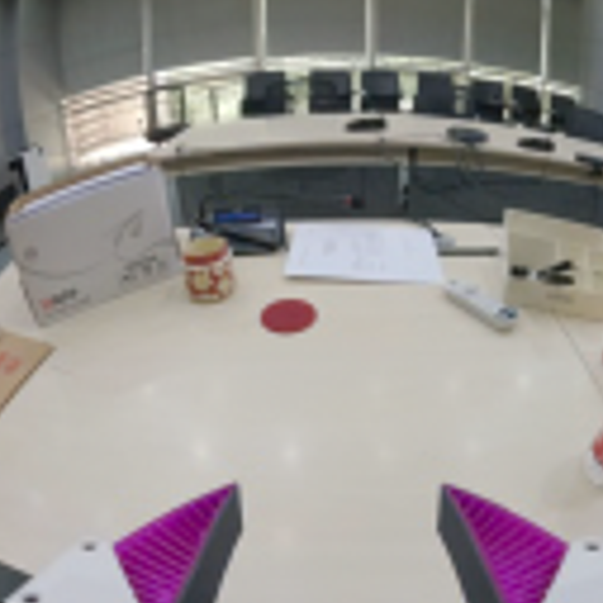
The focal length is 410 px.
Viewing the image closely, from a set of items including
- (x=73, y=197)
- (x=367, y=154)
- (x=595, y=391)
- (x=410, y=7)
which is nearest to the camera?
(x=595, y=391)

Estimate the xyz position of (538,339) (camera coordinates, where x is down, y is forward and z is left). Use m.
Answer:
(0.055, 0.580, -0.375)

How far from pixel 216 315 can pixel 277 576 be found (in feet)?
1.442

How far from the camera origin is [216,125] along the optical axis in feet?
7.893

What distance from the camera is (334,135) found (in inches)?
74.06

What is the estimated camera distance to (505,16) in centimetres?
420.4

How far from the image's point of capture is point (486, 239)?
2.888 feet

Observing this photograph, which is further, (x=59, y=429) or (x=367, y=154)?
(x=367, y=154)

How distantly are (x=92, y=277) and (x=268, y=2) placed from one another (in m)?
4.904

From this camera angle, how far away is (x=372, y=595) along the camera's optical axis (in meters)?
0.299

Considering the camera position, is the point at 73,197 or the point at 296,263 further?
the point at 296,263

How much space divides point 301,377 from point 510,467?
0.291 m

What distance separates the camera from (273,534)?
362 mm

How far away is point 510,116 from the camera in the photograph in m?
4.782

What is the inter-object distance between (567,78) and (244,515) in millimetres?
6978

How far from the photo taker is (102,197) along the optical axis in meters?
0.638

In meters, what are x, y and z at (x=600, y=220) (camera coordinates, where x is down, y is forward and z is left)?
(-0.507, 1.891, -1.687)

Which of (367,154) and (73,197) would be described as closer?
(73,197)

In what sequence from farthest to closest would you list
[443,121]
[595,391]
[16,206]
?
[443,121] → [16,206] → [595,391]

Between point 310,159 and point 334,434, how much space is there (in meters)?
1.611

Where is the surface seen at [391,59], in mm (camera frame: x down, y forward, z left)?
(-3170, 4621, -1071)

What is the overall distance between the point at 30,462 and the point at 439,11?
593.6 centimetres

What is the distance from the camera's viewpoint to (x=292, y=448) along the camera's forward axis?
1.482 ft
